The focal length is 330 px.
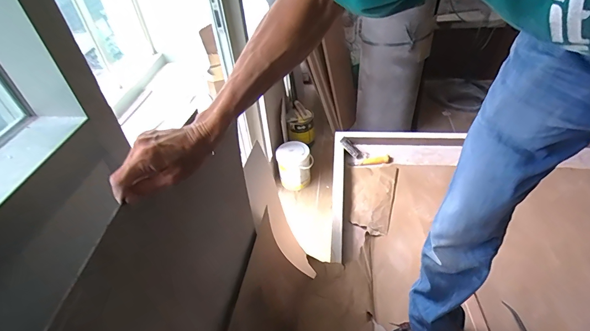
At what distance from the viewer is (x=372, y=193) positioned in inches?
49.91

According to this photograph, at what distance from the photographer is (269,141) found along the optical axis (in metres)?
1.786

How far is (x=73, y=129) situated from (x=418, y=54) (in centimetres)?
153.6

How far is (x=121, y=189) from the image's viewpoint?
38.6 centimetres

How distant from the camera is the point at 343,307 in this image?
0.948m

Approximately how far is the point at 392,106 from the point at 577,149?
1333mm

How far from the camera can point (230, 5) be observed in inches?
46.13

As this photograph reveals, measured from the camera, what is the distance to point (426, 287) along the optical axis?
0.738m

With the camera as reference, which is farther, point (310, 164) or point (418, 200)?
point (310, 164)

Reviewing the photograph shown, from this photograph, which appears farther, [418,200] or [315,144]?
[315,144]

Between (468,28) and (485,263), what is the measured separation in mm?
1833

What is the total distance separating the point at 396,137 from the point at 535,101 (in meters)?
1.018

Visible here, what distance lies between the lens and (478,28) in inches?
79.85

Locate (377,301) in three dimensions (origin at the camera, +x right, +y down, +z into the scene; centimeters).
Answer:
(24.4, 40.3, 98.9)

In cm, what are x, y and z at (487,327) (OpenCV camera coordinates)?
(53.3, 44.9, 92.5)

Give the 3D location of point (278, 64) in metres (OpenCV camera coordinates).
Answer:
(-0.021, -0.132, 0.437)

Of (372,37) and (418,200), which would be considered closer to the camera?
(418,200)

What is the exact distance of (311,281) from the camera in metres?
1.047

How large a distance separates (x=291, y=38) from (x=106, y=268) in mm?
396

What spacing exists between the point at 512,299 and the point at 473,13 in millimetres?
1659

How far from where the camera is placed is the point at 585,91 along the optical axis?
0.418 metres

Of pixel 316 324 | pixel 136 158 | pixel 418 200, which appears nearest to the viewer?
pixel 136 158

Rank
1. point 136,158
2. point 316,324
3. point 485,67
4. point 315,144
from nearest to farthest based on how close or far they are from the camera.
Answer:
point 136,158
point 316,324
point 315,144
point 485,67
